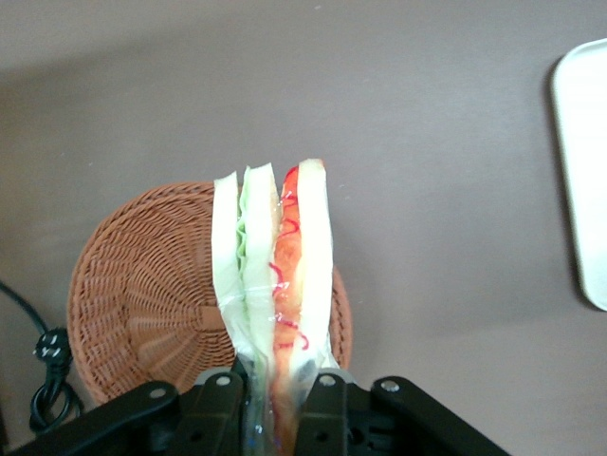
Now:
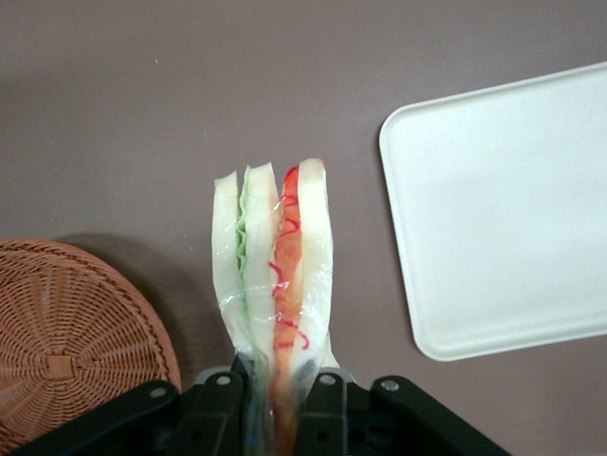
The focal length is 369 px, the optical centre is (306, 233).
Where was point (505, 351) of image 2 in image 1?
out of view
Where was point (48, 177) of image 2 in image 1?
[203, 128]
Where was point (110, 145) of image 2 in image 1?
[267, 95]
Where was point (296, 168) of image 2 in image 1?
moved
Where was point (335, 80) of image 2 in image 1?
[504, 22]
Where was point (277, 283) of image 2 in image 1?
moved
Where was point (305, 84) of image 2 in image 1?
[472, 27]
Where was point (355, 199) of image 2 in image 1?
[520, 145]
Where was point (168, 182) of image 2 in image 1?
[325, 132]
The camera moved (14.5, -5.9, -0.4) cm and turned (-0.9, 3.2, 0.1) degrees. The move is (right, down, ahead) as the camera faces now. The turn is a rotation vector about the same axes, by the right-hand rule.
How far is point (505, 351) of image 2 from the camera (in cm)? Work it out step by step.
Same point in image 1: out of view, so can't triangulate
Depth ~ 39.2 cm
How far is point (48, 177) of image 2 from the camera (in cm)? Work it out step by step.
Same point in image 1: (203, 128)
Lens distortion: small
Without the rotation = (203, 128) rotated by (0.9, -3.2, -0.1) degrees = (180, 120)
Disparity in x = 180 - 48 = 132 px
Pixels from centre = 180 - 306 = -126 px
Depth = (focal length * move right - pixels from centre * move ahead) / disparity = (369 * 14.5 - (-126) * (-0.4)) / 132 = (5350.5 - 50.4) / 132 = 5300.1 / 132 = 40.2 cm
